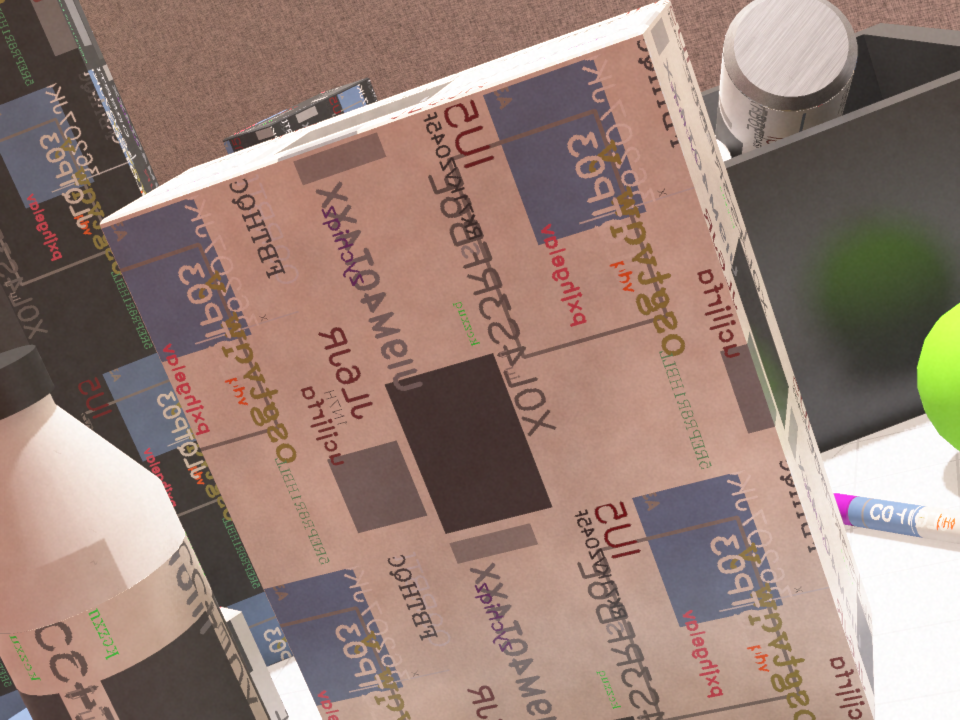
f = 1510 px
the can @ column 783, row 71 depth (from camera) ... 60cm
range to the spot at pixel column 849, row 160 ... 56cm
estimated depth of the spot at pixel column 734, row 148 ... 66cm
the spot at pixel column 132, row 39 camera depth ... 489cm
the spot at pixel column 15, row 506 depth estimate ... 42cm
